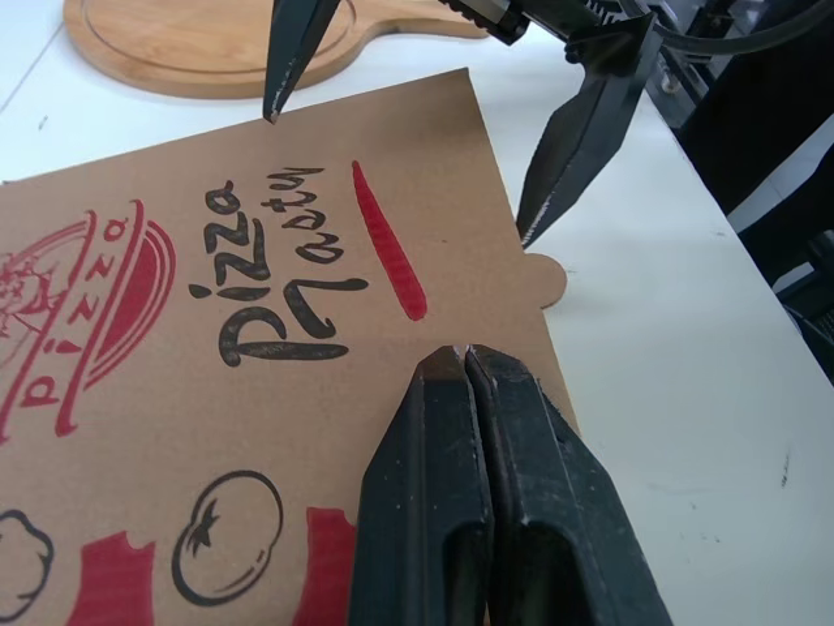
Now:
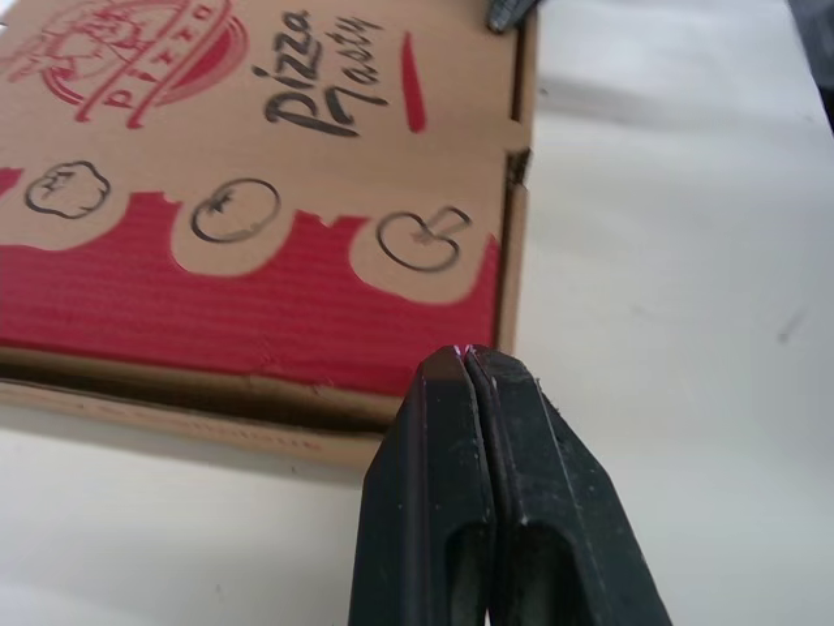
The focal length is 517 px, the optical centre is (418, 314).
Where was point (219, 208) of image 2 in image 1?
[205, 538]
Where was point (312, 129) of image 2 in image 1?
[286, 360]
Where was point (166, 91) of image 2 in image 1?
[94, 362]
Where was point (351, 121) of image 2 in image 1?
[331, 330]
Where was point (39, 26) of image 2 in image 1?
out of view
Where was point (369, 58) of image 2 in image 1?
[321, 220]
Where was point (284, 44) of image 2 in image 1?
[218, 239]
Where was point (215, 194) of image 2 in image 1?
[195, 516]
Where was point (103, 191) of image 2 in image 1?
[44, 556]
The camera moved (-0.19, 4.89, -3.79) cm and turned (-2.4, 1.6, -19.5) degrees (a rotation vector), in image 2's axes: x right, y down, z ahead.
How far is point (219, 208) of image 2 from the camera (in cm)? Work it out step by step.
Same point in image 1: (205, 538)
Lens distortion: small
With the camera's turn undone = (205, 538) rotated by (2.4, -1.6, 19.5) degrees = (132, 430)
Shift in y = 430 - 208 = 222 px
Pixels from centre = 430 - 314 = 116 px
Depth = (focal length * move down - pixels from centre * move ahead) / shift = (517 * 4.89 - 116 * (-3.79)) / 222 = (2528.13 - (-439.64)) / 222 = 2967.77 / 222 = 13.4 cm
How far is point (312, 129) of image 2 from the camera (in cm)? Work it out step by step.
Same point in image 1: (286, 360)
Lens distortion: small
With the camera's turn undone = (286, 360) rotated by (2.4, -1.6, 19.5) degrees = (267, 290)
Shift in y = 290 - 129 = 161 px
Pixels from centre = 290 - 314 = -24 px
Depth = (focal length * move down - pixels from centre * move ahead) / shift = (517 * 4.89 - (-24) * (-3.79)) / 161 = (2528.13 - 90.96) / 161 = 2437.17 / 161 = 15.1 cm
